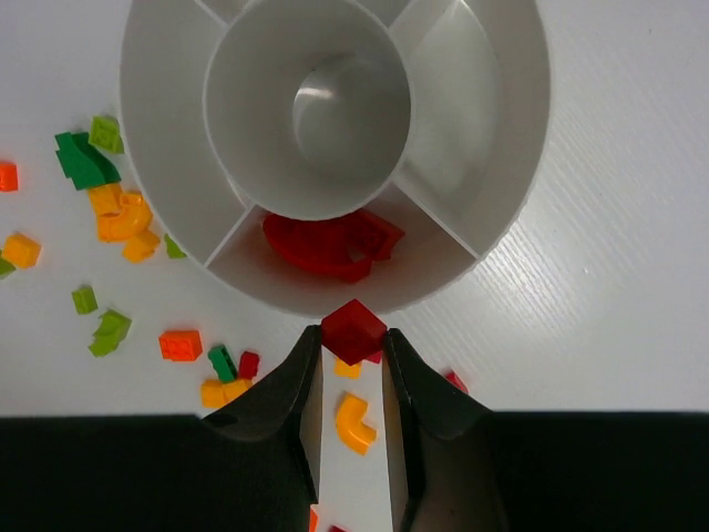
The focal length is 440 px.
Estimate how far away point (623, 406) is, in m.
0.27
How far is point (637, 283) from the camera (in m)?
0.24
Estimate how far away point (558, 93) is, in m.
0.22
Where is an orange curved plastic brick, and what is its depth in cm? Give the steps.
Pixel: (356, 435)
Opposite edges: (346, 445), (367, 404)
Span in the image = √((367 − 346)² + (445 − 404)²) = 46 px
True span ≈ 3.2 cm
Depth = focal length × true span ÷ span in the image = 440 × 3.2 ÷ 46 = 30.6 cm
